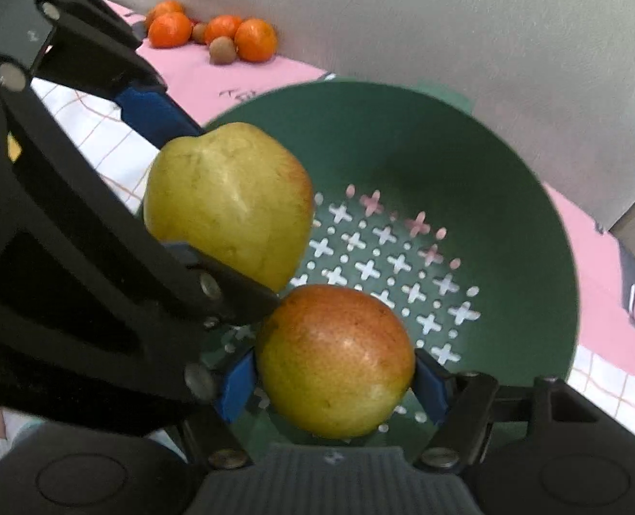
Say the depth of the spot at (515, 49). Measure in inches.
8.5 in
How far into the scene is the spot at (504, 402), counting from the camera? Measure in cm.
8.3 cm
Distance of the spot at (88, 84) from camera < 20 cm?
yes
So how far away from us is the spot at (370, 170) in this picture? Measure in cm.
21.2 cm
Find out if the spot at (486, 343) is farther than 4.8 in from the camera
yes
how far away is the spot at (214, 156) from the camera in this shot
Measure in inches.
4.5 in
